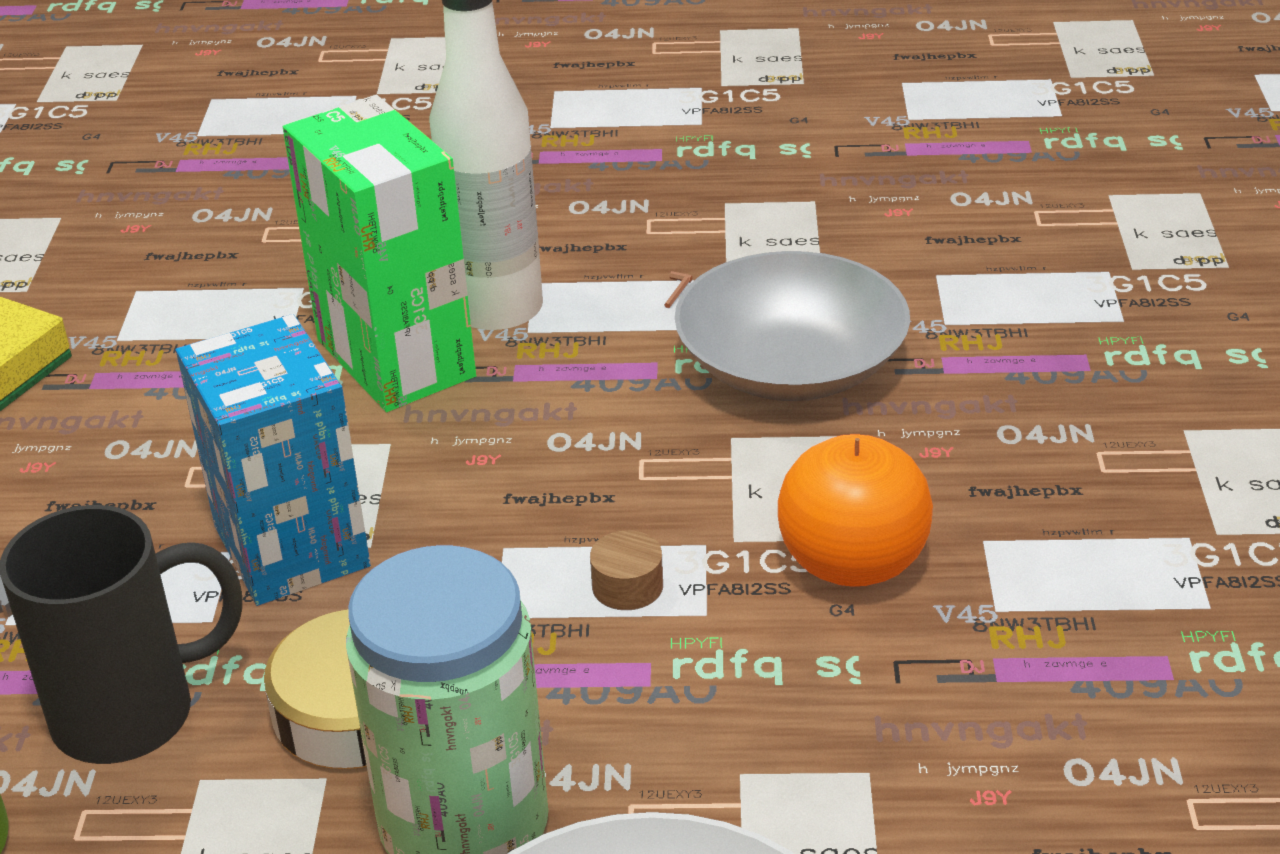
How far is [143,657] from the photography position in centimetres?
96.1

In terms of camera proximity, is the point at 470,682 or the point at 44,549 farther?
the point at 44,549

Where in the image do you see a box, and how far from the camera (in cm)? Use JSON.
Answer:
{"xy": [275, 457], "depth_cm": 102.6}

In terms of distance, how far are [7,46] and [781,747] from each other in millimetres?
981

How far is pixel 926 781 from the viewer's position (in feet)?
3.145

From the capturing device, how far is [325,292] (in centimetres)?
122.1

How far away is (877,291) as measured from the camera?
48.70 inches

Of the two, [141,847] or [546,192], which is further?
[546,192]

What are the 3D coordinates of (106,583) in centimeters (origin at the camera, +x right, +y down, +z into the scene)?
(-26.9, 7.9, 100.6)

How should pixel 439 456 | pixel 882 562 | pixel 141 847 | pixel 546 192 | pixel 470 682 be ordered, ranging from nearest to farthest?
pixel 470 682
pixel 141 847
pixel 882 562
pixel 439 456
pixel 546 192

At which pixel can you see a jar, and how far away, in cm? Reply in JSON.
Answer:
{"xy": [447, 703], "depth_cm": 84.3}

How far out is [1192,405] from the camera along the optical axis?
1.184 metres

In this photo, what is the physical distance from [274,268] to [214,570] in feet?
1.310

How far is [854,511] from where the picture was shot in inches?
40.18

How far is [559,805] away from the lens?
95.5 centimetres

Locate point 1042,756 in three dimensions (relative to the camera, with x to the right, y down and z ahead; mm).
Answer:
(195, 160, 968)

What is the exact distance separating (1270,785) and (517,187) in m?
0.560

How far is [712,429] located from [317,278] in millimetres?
261

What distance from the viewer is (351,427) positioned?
1197mm
